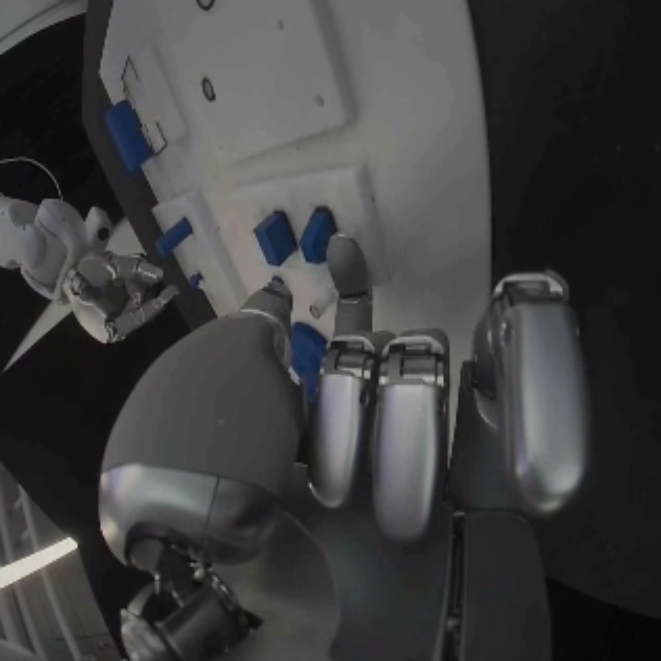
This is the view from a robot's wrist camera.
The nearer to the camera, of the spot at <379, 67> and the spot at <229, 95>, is the spot at <379, 67>.
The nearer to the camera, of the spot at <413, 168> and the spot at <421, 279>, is the spot at <413, 168>.
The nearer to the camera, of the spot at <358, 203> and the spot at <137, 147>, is the spot at <358, 203>.
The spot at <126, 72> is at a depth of 15.3 cm.
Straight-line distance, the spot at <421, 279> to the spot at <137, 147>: 29.1 cm.
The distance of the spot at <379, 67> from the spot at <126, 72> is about 21.6 cm.
